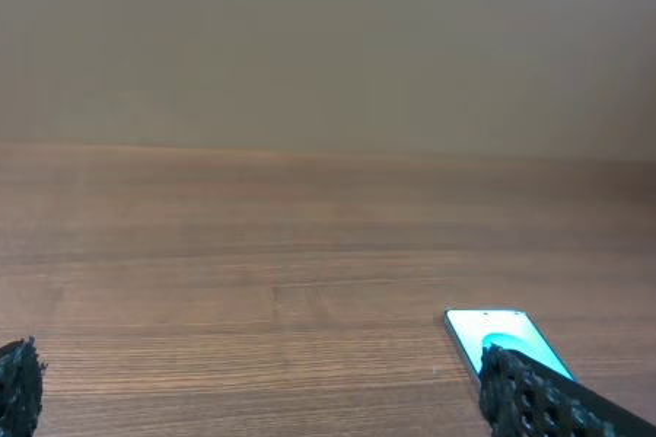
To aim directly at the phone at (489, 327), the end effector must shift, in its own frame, down.
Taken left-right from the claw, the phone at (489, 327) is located 0.17 m right.
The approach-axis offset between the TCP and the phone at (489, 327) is 0.21 m.
